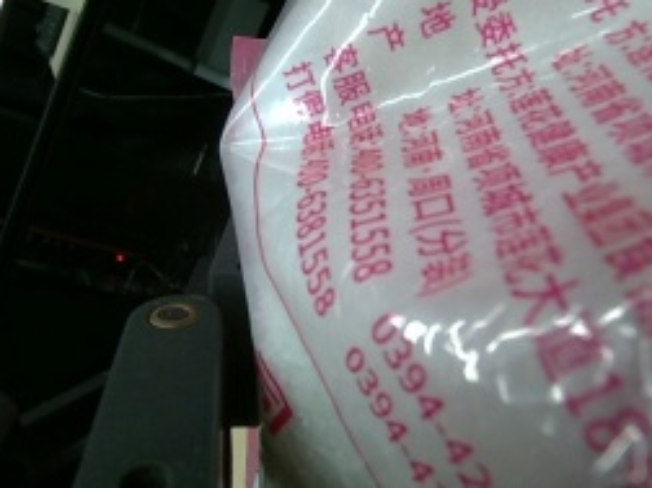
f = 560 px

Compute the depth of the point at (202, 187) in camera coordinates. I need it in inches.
The camera is 64.7 inches from the point at (202, 187).
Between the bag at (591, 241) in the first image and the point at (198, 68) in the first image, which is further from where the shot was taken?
That would be the point at (198, 68) in the first image.
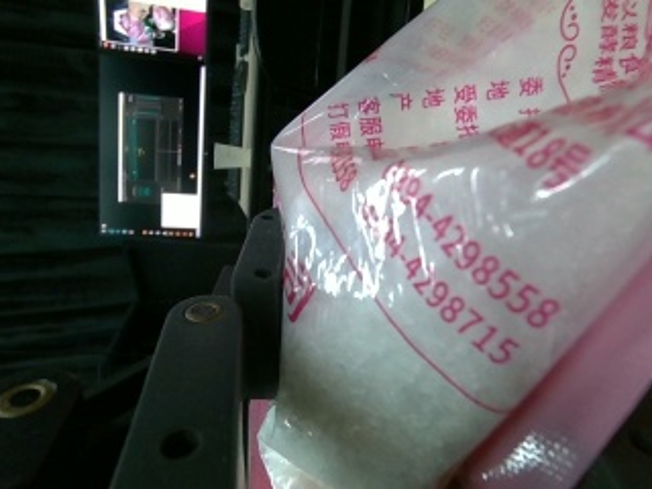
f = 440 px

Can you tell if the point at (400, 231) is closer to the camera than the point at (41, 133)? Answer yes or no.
Yes
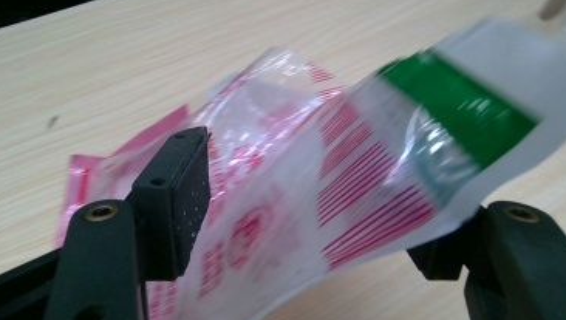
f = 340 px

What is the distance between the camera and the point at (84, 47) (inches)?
Somewhere near 13.4 inches.
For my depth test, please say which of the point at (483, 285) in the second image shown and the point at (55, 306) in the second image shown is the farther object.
That would be the point at (55, 306) in the second image shown.
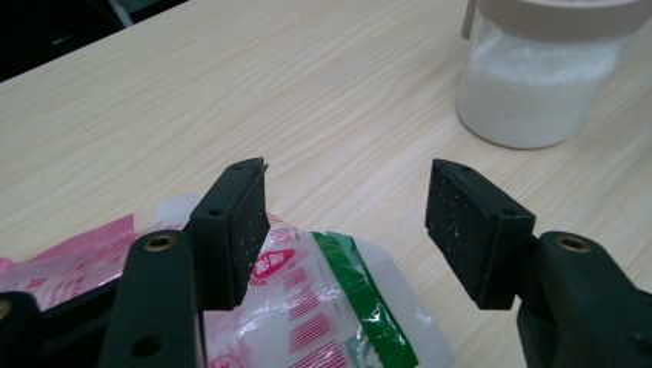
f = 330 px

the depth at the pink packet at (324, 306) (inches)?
5.2 inches, roughly.
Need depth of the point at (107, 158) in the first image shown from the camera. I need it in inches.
Around 62.7 inches.
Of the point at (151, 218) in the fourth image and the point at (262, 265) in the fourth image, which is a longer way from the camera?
Farther: the point at (151, 218) in the fourth image
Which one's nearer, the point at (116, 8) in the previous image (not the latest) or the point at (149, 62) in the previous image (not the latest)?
The point at (149, 62) in the previous image (not the latest), by the look of it.
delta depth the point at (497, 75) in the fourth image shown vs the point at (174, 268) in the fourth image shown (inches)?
Just about 4.8 inches.
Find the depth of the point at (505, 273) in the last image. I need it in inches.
About 3.1 inches.
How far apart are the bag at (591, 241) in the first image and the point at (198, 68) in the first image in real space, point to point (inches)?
Just about 64.5 inches.
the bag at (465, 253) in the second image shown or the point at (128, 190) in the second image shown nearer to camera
The bag at (465, 253) in the second image shown is nearer.
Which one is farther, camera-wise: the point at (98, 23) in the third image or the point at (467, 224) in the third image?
The point at (98, 23) in the third image is the more distant one.
